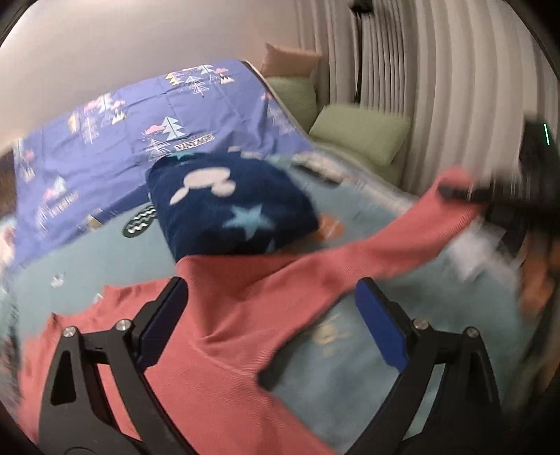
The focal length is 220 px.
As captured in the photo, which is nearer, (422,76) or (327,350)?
(327,350)

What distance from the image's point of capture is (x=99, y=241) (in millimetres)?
353

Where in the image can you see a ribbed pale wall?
(455, 88)

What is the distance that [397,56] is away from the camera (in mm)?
725

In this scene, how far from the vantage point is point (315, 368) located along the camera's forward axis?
17.6cm

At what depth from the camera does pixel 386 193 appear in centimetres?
64.2

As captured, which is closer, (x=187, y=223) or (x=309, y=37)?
(x=187, y=223)

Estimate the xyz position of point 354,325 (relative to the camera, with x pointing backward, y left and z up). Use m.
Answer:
(-0.209, -0.094, -0.118)

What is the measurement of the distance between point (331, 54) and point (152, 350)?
1593mm

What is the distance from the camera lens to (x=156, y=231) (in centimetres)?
37.3

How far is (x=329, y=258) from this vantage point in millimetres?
247

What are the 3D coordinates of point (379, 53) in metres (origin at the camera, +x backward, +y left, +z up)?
(-0.791, -0.593, 0.908)

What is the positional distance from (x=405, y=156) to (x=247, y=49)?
119.5cm

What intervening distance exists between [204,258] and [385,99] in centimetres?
122.4

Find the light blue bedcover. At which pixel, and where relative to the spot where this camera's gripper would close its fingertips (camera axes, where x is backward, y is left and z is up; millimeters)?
(350, 378), offset (-30, -79, -122)

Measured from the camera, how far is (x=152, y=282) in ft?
0.86

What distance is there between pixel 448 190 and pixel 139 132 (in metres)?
1.04

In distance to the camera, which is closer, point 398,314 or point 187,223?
point 398,314

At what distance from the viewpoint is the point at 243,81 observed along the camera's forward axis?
103.3 centimetres
